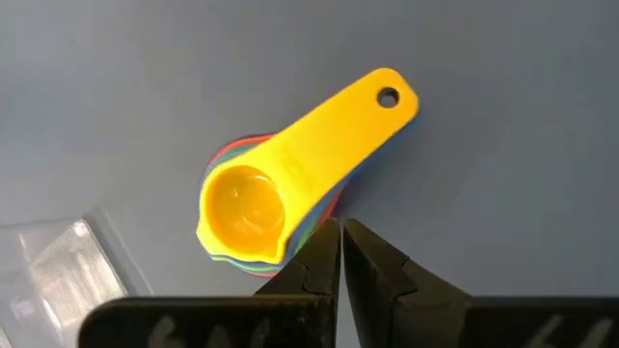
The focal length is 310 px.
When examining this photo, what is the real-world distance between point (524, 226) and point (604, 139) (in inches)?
2.15

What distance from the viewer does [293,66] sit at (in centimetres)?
20.6

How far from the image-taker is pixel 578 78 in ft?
0.495

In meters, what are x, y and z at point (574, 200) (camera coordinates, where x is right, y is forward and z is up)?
(0.132, 0.155, -0.012)

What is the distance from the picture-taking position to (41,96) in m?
0.302

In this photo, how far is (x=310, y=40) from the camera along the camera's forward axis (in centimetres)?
20.2

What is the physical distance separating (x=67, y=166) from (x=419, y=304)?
352 millimetres

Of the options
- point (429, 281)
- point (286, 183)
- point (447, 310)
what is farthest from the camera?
point (286, 183)

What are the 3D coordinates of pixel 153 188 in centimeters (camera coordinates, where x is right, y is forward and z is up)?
(-12.9, 25.3, -1.0)

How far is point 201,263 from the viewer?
0.239m

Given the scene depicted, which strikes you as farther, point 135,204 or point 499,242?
point 135,204

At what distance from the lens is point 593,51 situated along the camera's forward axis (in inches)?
5.84

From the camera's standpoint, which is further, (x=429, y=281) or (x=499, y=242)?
(x=499, y=242)

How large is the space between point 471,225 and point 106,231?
0.292m

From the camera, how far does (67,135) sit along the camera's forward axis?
11.61 inches

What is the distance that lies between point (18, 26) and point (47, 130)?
0.342 ft

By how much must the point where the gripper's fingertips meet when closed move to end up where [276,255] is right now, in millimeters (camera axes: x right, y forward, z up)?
(-28, 44, -19)

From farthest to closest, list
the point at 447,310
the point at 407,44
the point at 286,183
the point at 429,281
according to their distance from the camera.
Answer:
the point at 407,44, the point at 286,183, the point at 429,281, the point at 447,310

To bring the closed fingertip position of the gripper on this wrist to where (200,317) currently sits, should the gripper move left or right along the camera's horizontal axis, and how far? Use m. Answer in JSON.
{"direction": "left", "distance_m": 0.023}

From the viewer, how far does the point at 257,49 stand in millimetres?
215

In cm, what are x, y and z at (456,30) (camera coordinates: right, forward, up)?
(7.9, 16.8, 8.0)

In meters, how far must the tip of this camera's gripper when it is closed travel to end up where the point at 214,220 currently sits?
0.083

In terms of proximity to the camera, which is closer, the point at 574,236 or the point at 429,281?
the point at 429,281

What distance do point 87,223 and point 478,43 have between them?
13.34 inches

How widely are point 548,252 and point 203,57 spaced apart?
251 mm

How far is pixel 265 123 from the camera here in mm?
213

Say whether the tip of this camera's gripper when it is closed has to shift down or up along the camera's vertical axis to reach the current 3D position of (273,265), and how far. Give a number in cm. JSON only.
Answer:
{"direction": "down", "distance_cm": 2.5}
